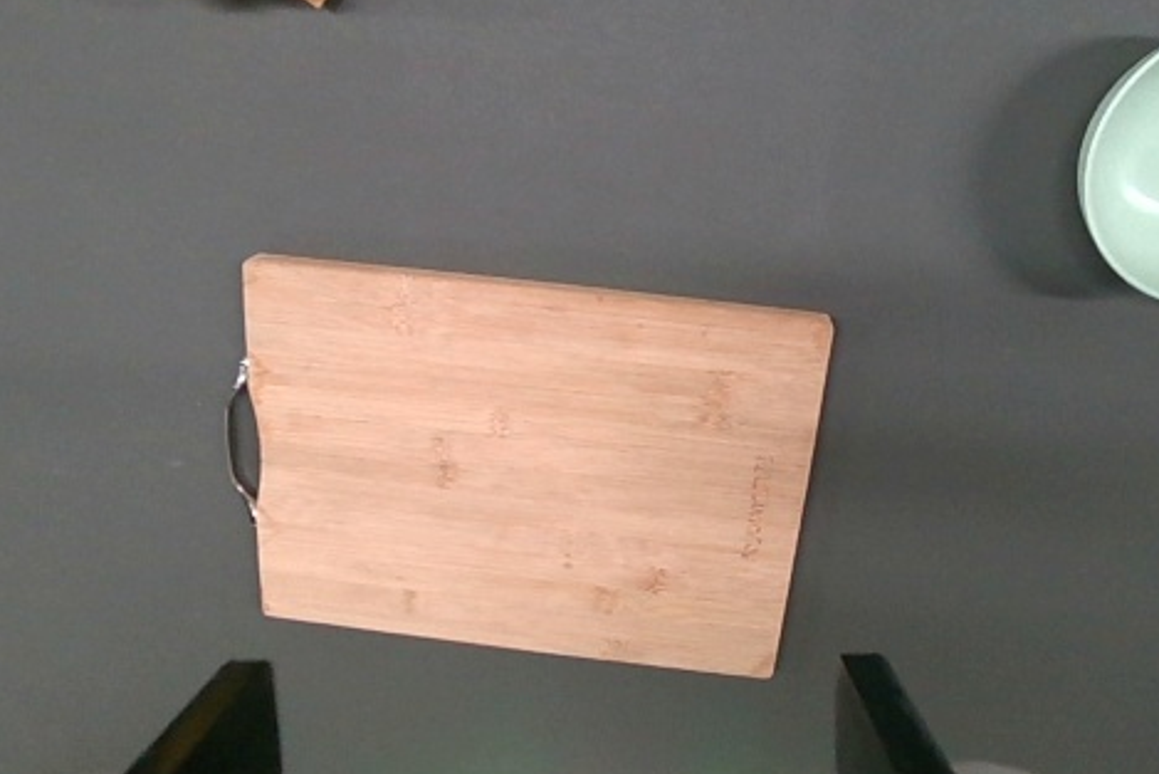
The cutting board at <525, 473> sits 57.0 cm from the camera.
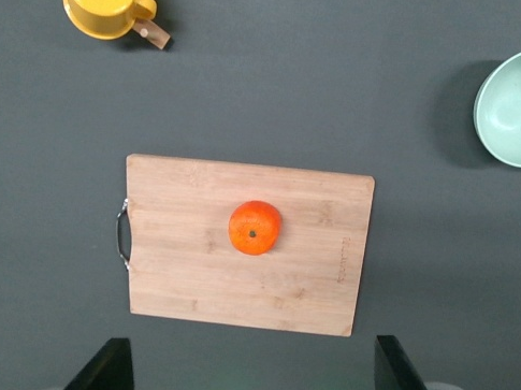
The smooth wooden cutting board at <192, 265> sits 59.6 cm from the camera.
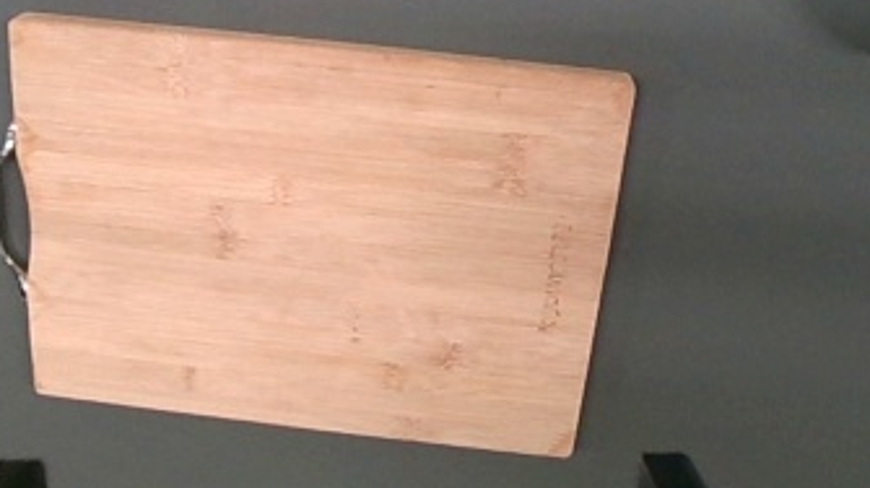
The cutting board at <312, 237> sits 56.5 cm from the camera.
